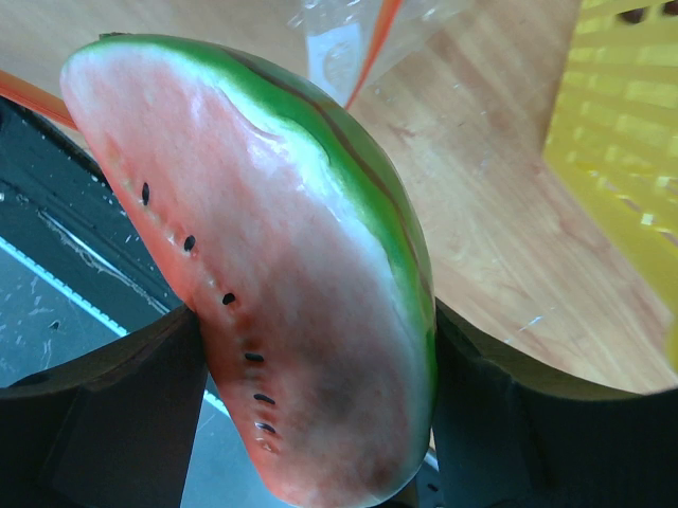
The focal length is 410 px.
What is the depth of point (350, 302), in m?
0.091
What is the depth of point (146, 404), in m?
0.092
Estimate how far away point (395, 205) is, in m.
0.092
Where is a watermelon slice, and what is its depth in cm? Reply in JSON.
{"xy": [308, 266], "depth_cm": 9.0}
